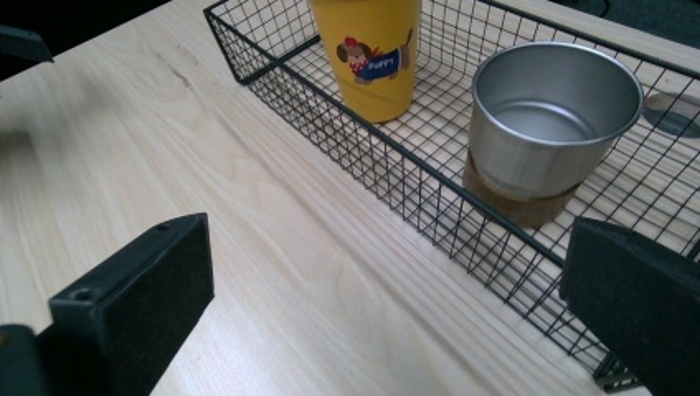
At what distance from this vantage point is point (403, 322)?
209mm

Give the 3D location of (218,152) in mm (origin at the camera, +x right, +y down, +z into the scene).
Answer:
(-114, -39, 312)

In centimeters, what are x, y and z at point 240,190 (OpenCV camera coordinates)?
(-8.6, -0.6, 28.4)

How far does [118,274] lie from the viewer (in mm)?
61

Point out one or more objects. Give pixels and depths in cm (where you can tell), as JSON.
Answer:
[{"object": "basket", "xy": [397, 152]}, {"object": "metal cup", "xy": [548, 116], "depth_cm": 22.0}, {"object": "yellow cup", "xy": [372, 50], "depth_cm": 23.9}]

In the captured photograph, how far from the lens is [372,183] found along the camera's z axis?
0.267m

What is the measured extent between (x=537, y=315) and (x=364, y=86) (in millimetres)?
189

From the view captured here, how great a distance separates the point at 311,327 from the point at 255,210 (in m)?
0.100

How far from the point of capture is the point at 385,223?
249 millimetres

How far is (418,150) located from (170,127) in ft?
0.763

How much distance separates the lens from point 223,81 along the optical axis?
1.211 feet

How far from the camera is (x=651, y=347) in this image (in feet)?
0.219

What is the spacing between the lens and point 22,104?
395 millimetres

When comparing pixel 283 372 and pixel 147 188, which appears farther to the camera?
pixel 147 188

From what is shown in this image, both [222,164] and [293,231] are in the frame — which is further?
[222,164]

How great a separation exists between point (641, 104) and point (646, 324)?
14.1cm

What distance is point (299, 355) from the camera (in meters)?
0.207

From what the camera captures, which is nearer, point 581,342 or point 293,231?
point 581,342
